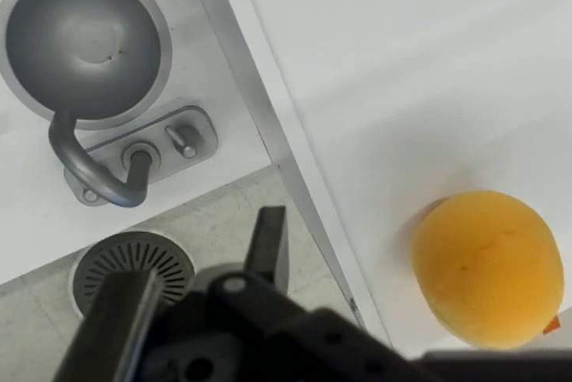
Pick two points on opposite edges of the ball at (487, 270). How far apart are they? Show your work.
Actual size ≈ 6.1 cm
Edge pixels: (425, 299), (554, 239)
Size in the image = √((554 - 425)² + (299 - 239)²) = 142 px
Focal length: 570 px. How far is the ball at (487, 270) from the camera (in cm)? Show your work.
Distance = focal length × actual size / size in the image = 570 × 6.1 / 142 = 24.5 cm
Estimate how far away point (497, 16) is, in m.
0.263
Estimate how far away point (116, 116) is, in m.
0.597
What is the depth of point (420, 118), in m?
0.269
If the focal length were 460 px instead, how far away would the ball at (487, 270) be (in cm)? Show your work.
Distance = focal length × actual size / size in the image = 460 × 6.1 / 142 = 19.8 cm
